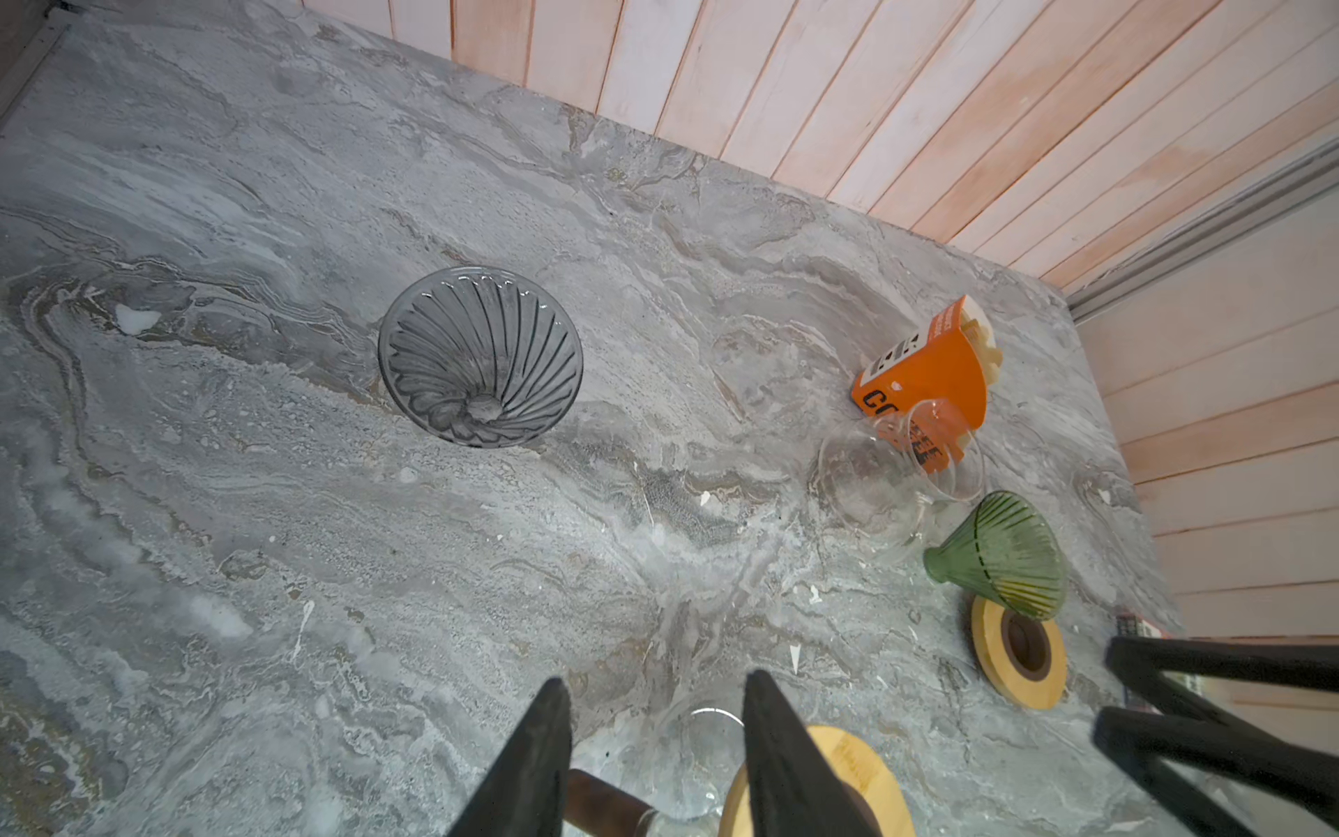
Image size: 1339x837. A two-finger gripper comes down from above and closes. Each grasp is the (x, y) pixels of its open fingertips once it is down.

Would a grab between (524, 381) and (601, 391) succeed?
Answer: Yes

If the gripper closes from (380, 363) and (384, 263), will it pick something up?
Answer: No

